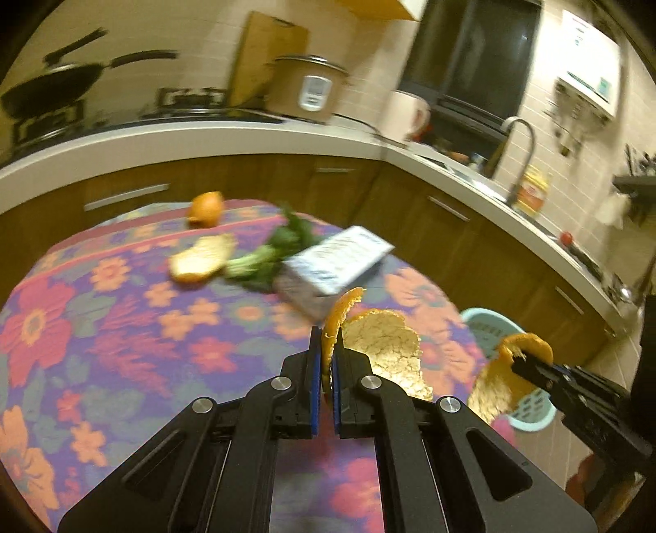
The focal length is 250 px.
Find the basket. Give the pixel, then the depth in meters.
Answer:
[488,332], 0.444 meters

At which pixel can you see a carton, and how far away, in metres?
(328, 266), 0.232 metres

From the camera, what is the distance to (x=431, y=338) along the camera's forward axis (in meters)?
0.249

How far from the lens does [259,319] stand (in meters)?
0.214

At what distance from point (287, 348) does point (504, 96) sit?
1485 mm

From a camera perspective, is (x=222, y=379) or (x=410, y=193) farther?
(x=410, y=193)

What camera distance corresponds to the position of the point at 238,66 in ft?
2.176

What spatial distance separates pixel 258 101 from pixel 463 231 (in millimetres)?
822

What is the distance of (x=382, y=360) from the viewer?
14.0cm

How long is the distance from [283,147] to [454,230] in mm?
554

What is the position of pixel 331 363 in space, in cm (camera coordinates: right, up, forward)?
(0.1, -3.8, 9.8)

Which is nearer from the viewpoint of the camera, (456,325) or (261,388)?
(261,388)

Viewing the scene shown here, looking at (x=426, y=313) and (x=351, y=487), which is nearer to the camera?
(x=351, y=487)

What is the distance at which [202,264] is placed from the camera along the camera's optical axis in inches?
8.73

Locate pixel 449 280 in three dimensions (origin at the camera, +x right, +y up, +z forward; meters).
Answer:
(0.400, -0.029, 0.763)

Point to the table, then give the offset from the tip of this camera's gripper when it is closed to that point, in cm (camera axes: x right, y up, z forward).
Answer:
[123, 328], offset (-17.4, -1.4, 2.8)

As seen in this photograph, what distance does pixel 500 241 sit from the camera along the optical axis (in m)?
0.614

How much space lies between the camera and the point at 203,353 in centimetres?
17.2

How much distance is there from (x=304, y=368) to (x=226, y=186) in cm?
43.5

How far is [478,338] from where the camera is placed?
0.456 metres

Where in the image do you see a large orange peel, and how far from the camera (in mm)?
[381, 348], 141 mm
